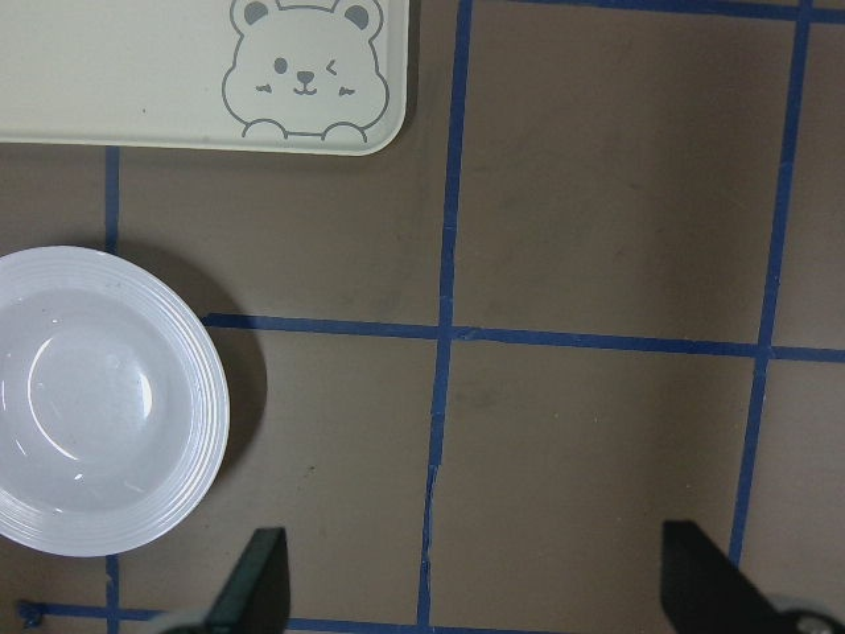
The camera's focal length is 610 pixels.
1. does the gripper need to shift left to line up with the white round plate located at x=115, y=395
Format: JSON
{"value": true}
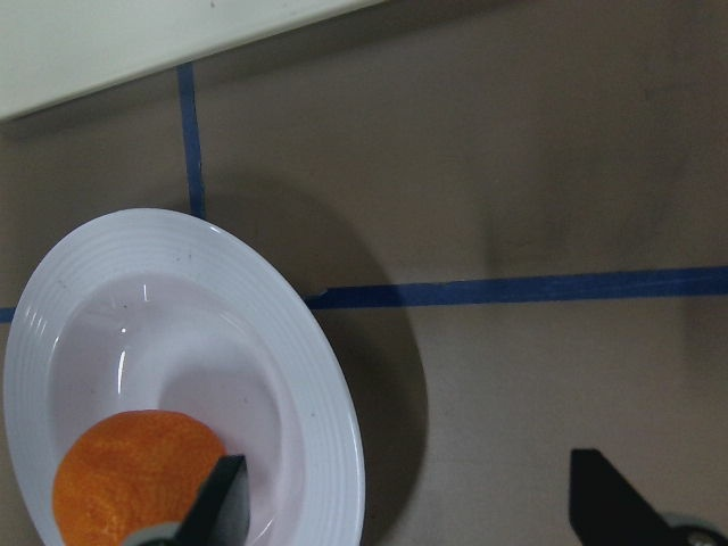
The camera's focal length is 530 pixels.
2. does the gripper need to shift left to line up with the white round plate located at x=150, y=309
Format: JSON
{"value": true}
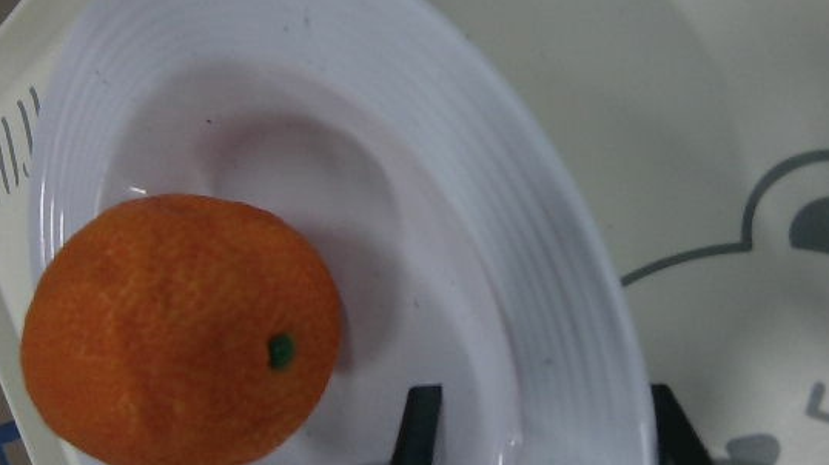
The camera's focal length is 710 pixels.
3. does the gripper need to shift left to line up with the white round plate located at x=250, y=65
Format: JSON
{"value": true}
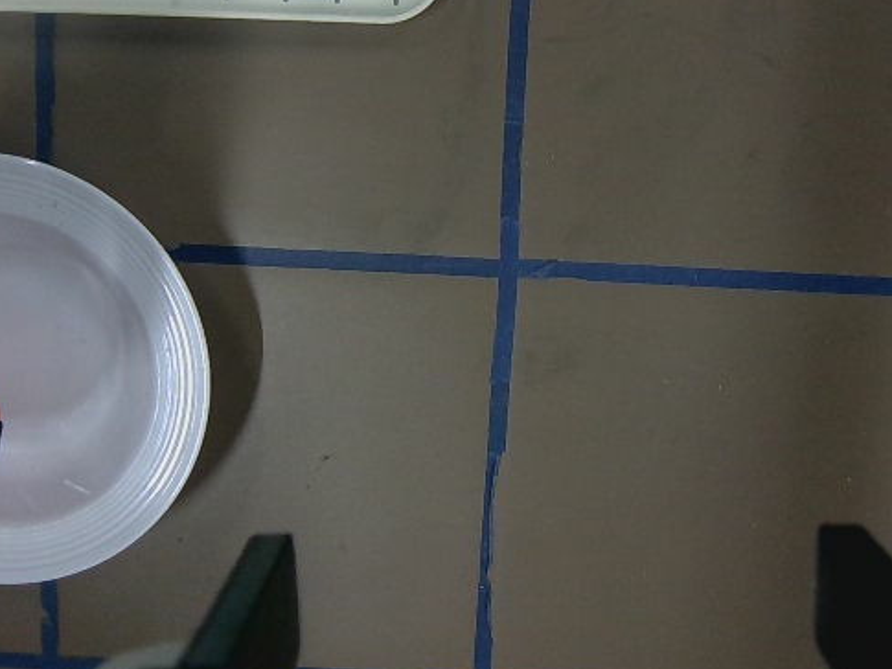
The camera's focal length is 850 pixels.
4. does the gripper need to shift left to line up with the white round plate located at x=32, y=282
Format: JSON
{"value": true}
